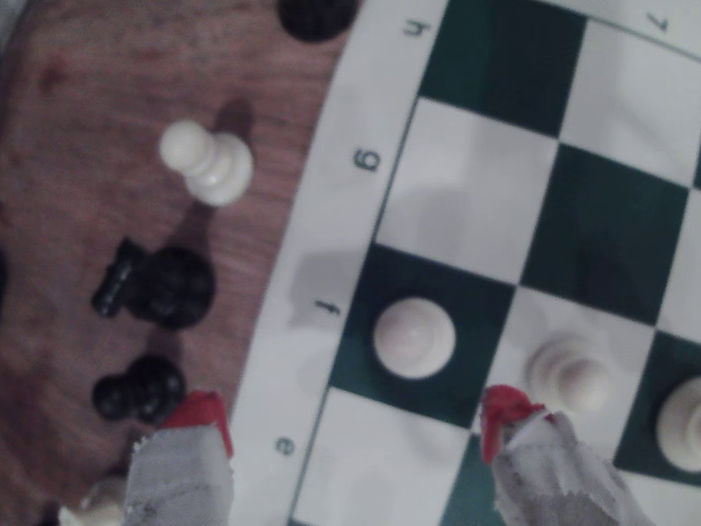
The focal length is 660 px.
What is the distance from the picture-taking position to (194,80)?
0.568ft

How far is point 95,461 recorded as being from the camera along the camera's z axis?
171 millimetres

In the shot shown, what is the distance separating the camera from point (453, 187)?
159 mm

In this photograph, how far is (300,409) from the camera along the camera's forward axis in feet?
0.53

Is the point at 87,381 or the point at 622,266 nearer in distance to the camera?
the point at 622,266

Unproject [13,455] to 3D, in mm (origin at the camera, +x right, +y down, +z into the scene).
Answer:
(-115, 63, 177)

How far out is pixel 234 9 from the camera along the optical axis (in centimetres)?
17.3

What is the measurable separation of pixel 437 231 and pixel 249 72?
0.07 m

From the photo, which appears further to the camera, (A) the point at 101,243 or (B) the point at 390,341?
(A) the point at 101,243

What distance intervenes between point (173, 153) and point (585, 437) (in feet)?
0.40

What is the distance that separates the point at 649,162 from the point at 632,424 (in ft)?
0.22

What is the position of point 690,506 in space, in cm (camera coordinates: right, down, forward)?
(8.9, 6.6, 14.3)

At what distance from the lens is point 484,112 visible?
0.520 feet

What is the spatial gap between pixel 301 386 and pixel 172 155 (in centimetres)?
6.6

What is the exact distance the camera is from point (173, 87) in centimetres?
17.4

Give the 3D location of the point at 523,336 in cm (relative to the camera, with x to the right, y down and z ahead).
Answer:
(4.2, 1.8, 15.4)

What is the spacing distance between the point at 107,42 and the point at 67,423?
0.12 metres

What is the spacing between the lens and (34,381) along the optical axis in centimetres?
17.6

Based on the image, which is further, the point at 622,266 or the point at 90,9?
the point at 90,9

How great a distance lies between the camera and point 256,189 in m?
0.17

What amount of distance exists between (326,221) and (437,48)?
0.05m
